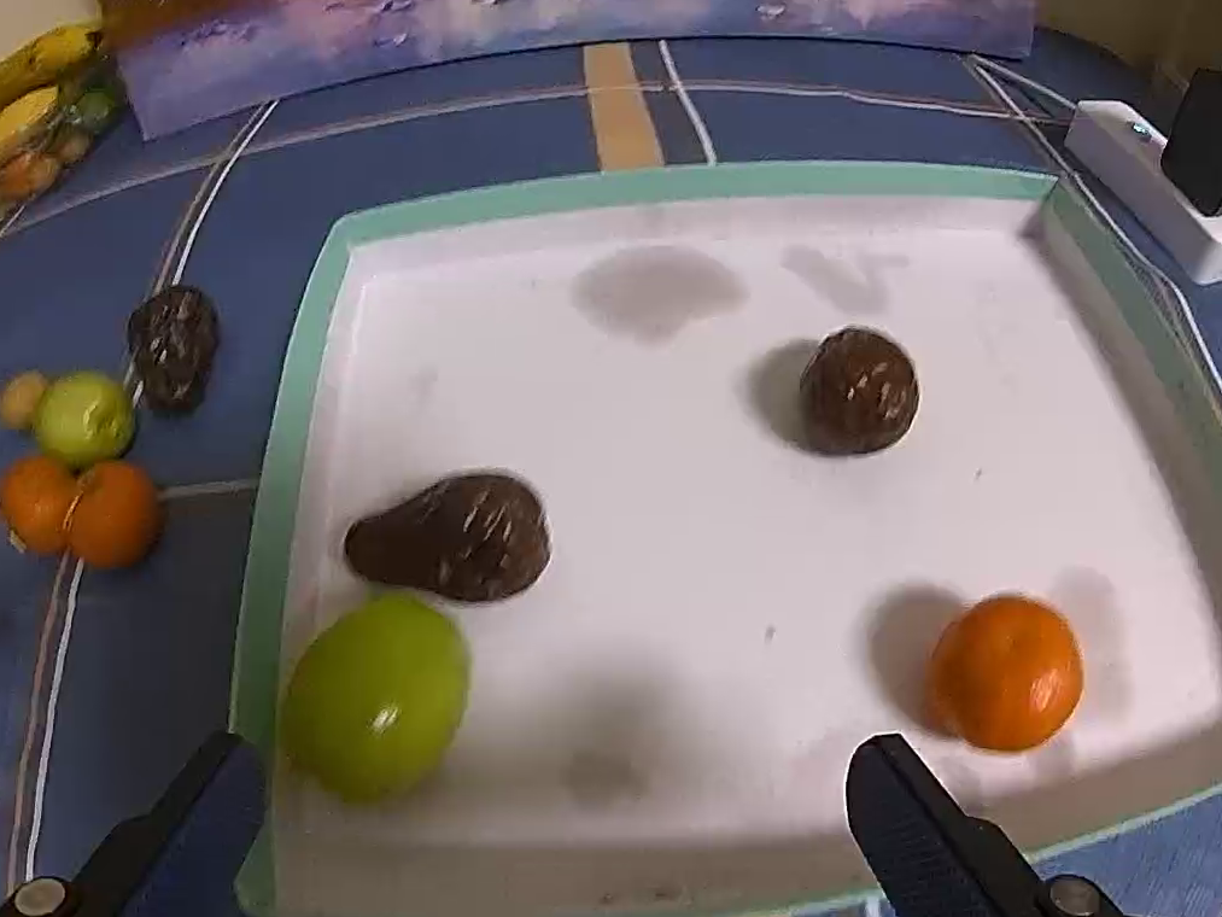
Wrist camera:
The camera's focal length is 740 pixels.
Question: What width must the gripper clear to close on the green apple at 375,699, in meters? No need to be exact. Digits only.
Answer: 0.04

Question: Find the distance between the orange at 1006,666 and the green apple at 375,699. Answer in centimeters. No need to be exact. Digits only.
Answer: 14

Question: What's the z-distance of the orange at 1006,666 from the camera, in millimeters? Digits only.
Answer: 138

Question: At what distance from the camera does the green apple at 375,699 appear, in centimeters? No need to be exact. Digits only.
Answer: 15

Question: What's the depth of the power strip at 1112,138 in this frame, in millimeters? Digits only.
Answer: 253

